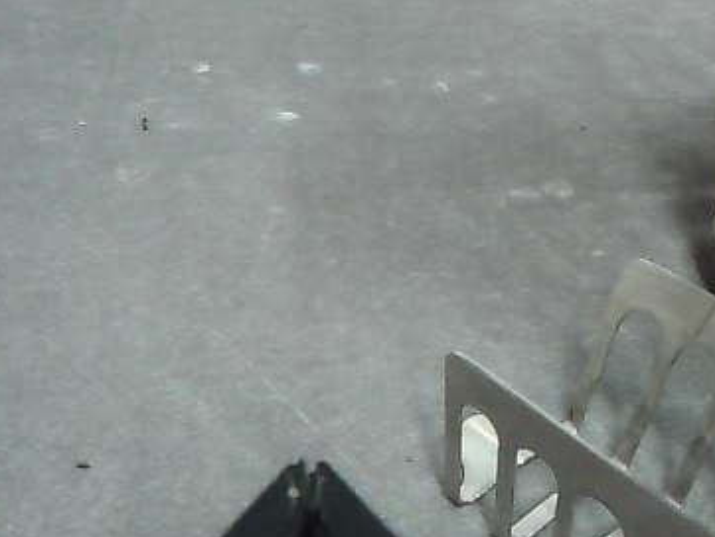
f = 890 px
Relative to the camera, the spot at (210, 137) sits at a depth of 452 mm.
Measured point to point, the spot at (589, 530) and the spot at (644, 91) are 342 mm apart.
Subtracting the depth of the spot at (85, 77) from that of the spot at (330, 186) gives -92 mm.
